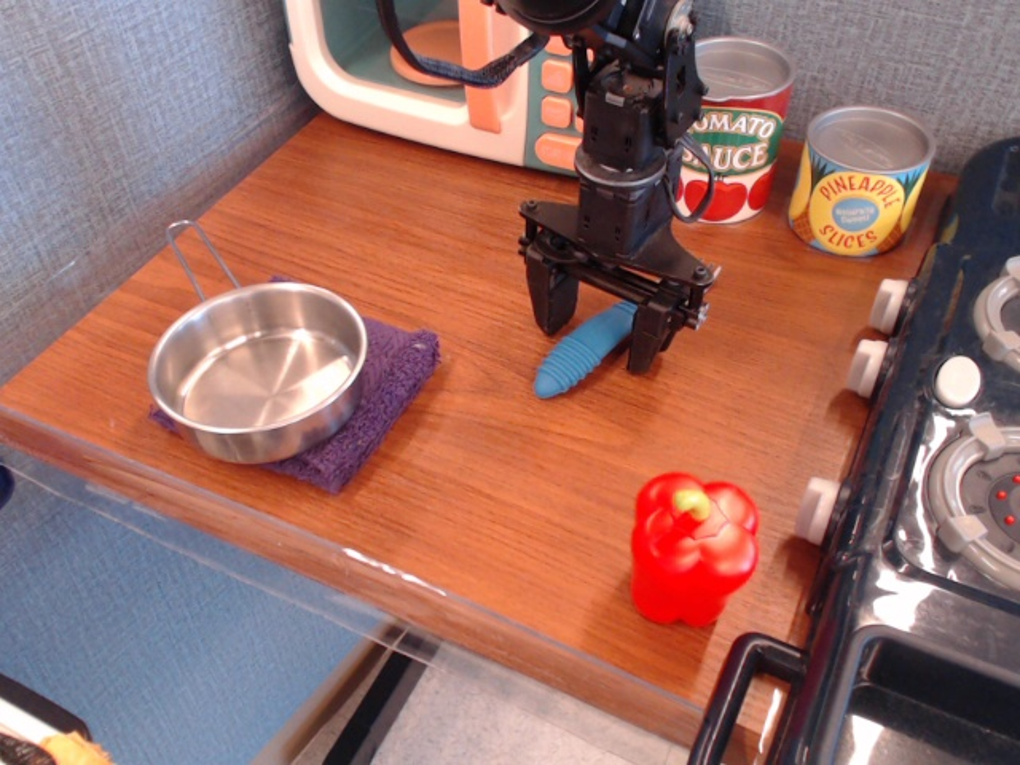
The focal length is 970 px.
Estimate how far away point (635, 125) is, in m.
0.395
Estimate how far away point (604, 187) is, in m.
0.413
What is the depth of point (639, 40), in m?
0.349
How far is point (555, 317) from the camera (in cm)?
50.6
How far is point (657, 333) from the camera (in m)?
0.456
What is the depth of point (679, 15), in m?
0.368
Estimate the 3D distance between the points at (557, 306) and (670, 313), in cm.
7.5
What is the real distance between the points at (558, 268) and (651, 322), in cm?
5.8
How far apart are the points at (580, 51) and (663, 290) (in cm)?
11.6
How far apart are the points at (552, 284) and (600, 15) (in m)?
0.190
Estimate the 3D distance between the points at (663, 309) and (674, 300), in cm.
0.7
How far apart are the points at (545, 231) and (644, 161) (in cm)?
8.0
